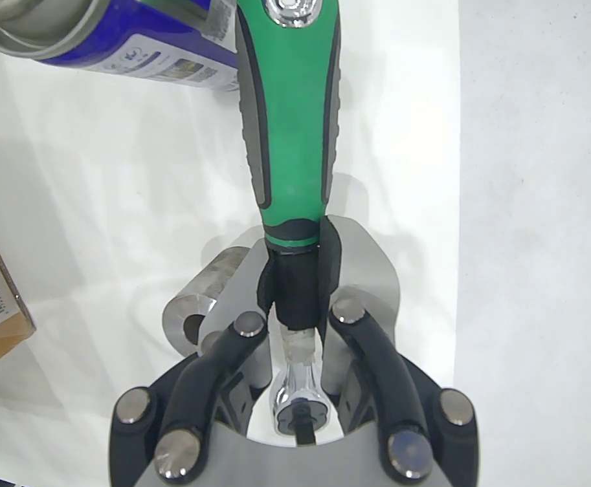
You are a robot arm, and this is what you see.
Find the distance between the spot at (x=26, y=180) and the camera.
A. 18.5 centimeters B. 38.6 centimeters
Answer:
A.
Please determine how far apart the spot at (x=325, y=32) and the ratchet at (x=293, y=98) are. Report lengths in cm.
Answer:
1.8 centimeters
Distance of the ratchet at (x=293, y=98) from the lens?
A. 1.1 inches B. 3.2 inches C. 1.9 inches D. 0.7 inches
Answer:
B.
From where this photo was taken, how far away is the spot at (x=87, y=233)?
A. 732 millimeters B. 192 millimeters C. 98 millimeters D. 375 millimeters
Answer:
B.
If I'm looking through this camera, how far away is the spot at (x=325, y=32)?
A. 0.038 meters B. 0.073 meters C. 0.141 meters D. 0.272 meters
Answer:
B.
